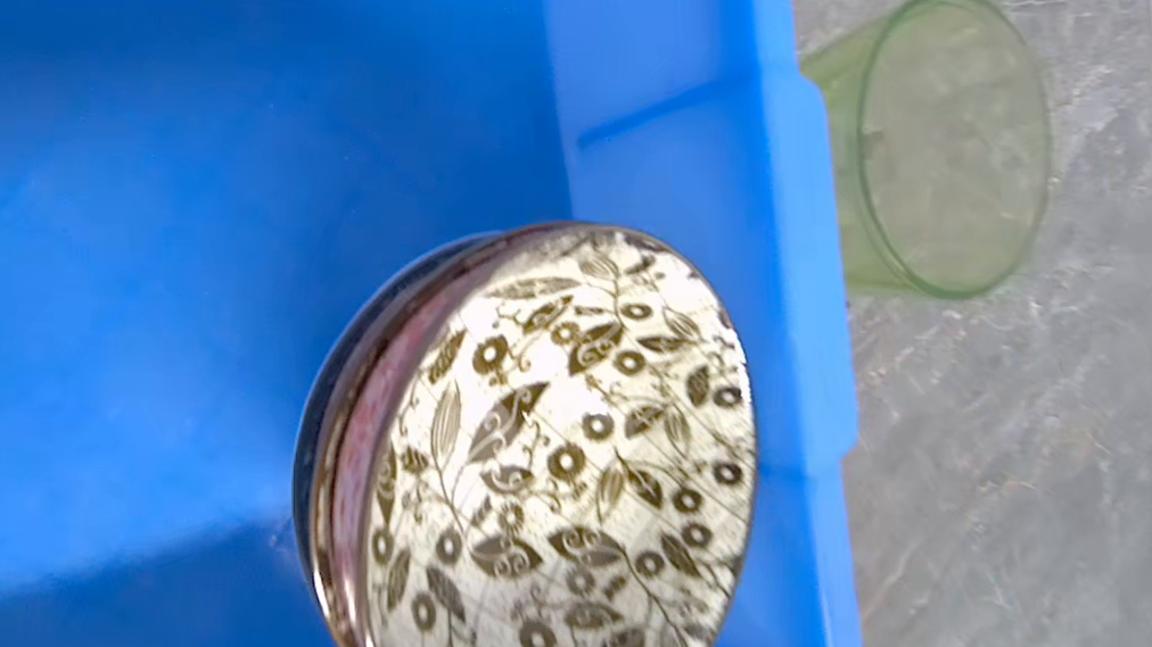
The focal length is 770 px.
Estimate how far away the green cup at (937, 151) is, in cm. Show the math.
Physical size ≈ 8.1 cm
Opposite edges: (908, 0), (966, 296)
Size in the image = √((966 − 908)² + (296 − 0)²) = 302 px
Depth = focal length × physical size / size in the image = 770 × 8.1 / 302 = 20.7 cm
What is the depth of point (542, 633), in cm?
21.1
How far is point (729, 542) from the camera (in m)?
0.208
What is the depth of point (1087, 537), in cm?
40.6
